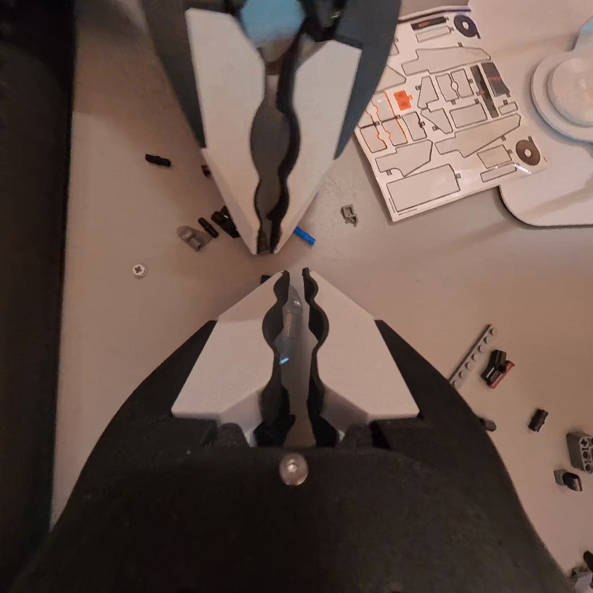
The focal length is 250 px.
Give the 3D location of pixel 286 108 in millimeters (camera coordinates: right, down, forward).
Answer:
(-5, -86, 113)

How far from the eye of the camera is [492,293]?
0.19 m

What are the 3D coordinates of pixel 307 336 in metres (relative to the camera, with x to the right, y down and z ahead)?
(0.008, 0.028, 0.174)

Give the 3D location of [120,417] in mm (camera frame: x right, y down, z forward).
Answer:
(-44, 30, 62)

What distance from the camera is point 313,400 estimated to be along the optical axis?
165 mm

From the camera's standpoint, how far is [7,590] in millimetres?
126

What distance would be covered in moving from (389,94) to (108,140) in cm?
21.9

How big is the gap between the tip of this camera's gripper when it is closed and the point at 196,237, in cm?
7.8

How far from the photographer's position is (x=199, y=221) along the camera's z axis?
175 millimetres

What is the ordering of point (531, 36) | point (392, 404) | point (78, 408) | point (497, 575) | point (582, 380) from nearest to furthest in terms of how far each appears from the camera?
1. point (497, 575)
2. point (392, 404)
3. point (78, 408)
4. point (582, 380)
5. point (531, 36)

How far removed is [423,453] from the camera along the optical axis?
0.06m

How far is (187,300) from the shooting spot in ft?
0.56

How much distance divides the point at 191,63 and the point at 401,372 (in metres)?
0.13

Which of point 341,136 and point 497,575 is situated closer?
point 497,575

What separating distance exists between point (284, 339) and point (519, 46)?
12.98 inches

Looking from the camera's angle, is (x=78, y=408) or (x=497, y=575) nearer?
(x=497, y=575)

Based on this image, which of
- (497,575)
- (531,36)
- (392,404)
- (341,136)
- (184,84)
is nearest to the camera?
(497,575)

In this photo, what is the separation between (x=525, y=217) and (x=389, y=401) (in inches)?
8.83

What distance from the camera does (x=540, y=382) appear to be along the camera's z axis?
0.599 feet

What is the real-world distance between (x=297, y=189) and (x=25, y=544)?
238 mm

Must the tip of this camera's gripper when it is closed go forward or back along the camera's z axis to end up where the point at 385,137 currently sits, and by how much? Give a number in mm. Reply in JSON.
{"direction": "forward", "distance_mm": 45}

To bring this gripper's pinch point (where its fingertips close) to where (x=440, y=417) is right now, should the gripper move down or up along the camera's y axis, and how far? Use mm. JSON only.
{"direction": "down", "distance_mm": 45}

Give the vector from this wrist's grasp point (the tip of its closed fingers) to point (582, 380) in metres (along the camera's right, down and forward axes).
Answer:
(0.213, 0.077, 0.033)

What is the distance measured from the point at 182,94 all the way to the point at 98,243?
0.13m

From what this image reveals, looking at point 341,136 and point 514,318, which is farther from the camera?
point 514,318

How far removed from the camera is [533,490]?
0.560 ft

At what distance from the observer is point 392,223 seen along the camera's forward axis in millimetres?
192
